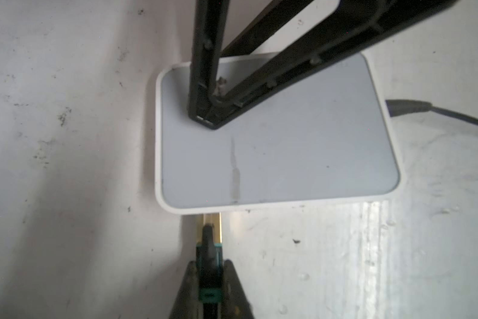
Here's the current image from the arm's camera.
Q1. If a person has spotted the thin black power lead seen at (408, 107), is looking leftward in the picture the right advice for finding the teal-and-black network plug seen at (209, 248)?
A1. Yes.

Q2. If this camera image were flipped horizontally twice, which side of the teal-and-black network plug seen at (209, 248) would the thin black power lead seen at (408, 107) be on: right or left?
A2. Right.

